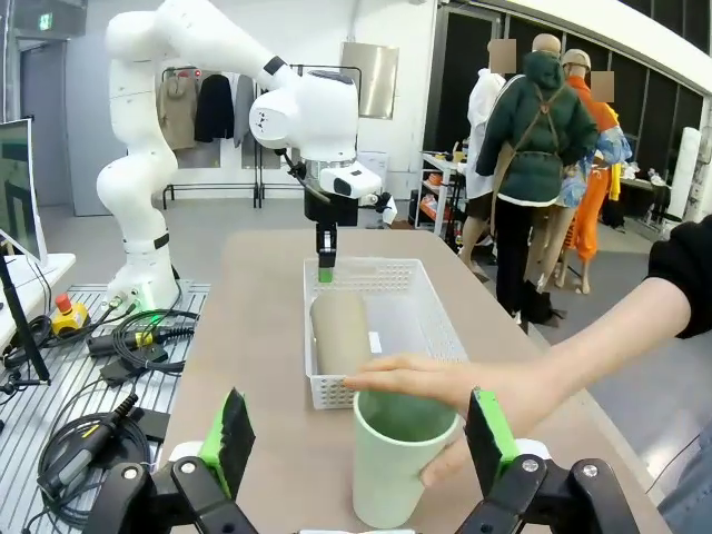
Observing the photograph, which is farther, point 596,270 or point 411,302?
point 596,270

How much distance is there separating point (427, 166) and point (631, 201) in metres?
3.312

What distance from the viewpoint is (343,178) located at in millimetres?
562

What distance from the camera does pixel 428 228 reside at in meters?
3.589

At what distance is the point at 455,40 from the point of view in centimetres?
369.5

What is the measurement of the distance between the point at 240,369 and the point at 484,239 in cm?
275.7

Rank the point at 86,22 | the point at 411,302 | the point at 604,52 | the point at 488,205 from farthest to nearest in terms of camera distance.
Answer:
the point at 604,52 > the point at 86,22 > the point at 488,205 > the point at 411,302

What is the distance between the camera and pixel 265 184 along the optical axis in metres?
3.975

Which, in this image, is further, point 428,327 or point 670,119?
point 670,119

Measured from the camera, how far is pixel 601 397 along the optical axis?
1726mm

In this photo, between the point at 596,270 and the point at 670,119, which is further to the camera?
the point at 670,119

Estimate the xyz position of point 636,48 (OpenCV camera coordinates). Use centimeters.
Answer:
(334.0, -282.5, 344.6)

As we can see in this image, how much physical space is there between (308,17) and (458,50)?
161.1 centimetres

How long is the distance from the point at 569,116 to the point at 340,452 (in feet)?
6.361

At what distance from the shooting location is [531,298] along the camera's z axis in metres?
2.318

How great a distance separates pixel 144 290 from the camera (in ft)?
2.838

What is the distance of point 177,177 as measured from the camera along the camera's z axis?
378.0cm

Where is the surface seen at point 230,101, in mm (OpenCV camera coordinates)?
(-1207, -1707, 3427)

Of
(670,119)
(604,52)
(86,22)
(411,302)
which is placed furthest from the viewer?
(670,119)

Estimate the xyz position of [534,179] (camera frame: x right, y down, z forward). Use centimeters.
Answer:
(84.6, -50.0, 179.0)

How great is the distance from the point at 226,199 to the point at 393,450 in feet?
13.243

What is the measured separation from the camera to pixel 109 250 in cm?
278.7

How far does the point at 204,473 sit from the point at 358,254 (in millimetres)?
896
